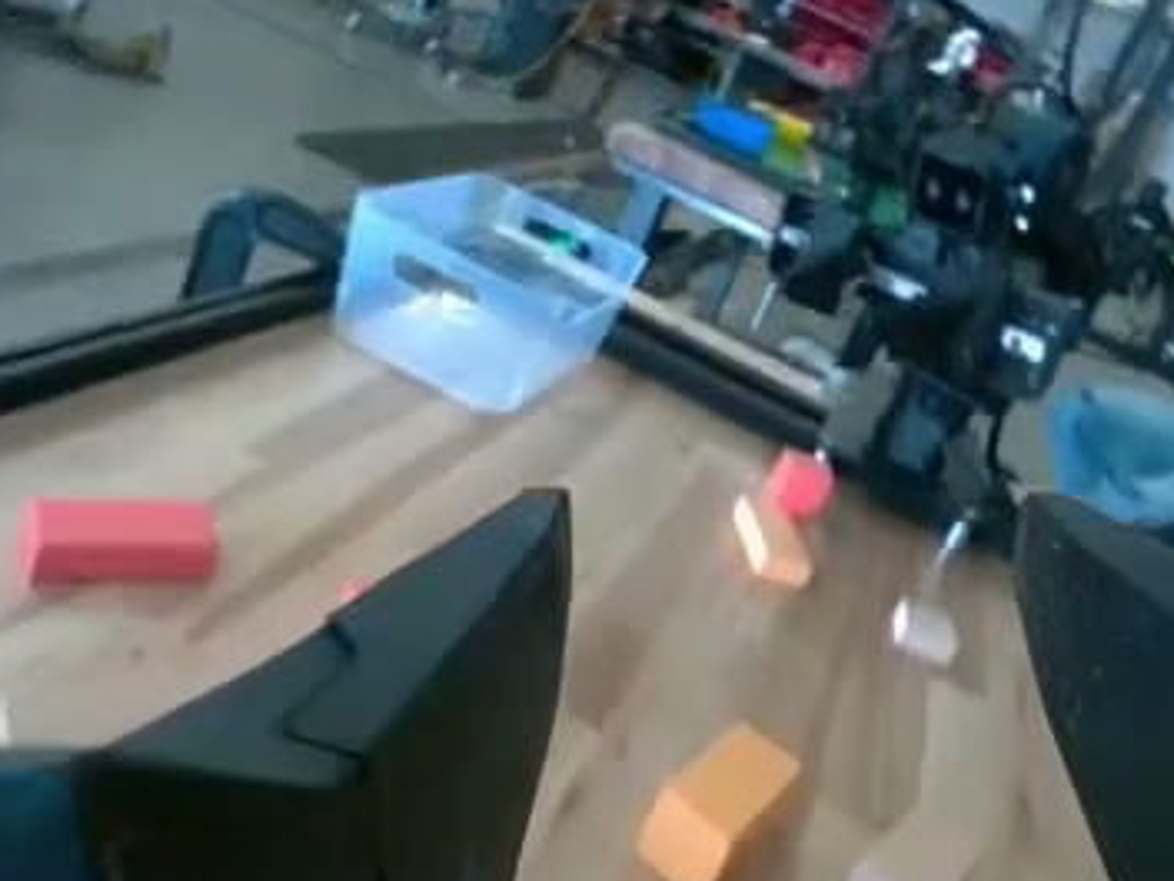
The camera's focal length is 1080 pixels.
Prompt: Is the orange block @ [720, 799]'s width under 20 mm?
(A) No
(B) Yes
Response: A

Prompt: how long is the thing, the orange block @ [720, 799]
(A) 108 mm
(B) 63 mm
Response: B

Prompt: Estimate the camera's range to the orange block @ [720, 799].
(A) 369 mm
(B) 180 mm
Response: A

